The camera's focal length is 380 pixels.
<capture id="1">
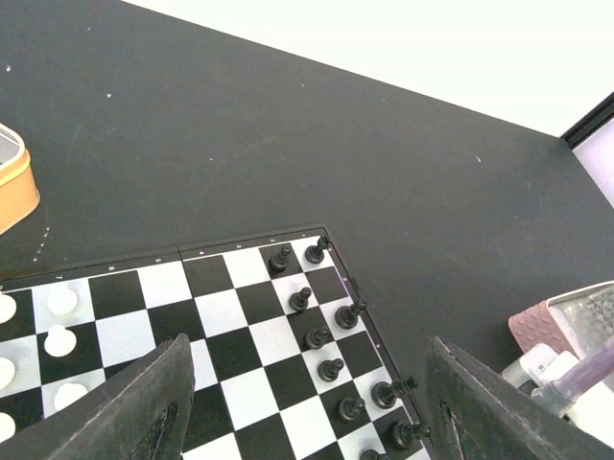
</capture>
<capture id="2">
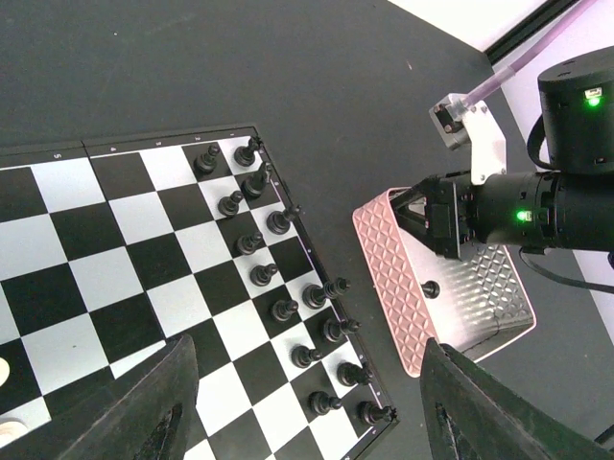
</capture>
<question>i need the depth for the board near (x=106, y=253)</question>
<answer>226 mm</answer>
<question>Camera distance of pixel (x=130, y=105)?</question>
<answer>289 mm</answer>
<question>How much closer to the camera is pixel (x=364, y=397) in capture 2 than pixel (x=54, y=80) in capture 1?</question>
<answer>71 mm</answer>
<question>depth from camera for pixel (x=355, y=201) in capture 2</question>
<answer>391 mm</answer>
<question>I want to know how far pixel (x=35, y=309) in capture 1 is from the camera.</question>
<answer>232 mm</answer>
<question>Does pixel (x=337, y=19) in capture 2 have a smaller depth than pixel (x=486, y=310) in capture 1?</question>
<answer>no</answer>
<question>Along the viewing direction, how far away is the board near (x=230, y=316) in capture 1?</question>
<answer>277 mm</answer>
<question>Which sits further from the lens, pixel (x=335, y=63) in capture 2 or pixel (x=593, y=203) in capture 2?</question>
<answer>pixel (x=335, y=63) in capture 2</answer>
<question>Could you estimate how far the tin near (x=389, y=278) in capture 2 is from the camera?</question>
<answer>347 mm</answer>
